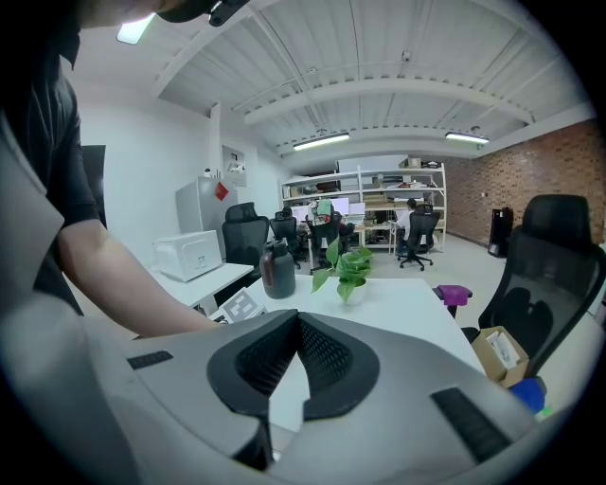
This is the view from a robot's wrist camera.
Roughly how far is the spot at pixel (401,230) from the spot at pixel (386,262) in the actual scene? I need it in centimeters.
66.3 cm.
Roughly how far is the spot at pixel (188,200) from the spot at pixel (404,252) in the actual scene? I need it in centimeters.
349.7 cm.
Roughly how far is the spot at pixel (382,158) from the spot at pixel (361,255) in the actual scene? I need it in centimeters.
488.6 cm.
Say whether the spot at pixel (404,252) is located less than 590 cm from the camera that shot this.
Yep.
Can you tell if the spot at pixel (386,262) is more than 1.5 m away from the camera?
Yep.
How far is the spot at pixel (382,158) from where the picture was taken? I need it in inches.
148.0 in.
